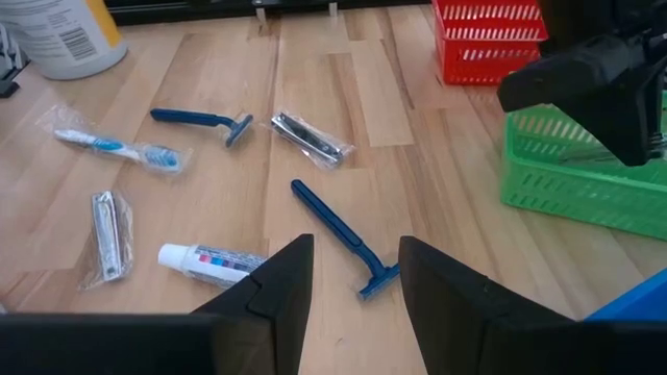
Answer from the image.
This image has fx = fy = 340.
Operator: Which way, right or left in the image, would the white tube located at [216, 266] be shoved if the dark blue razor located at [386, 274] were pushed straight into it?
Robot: left
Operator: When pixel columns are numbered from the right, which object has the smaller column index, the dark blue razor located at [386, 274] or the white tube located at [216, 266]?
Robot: the dark blue razor
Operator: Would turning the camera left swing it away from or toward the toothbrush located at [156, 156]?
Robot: toward
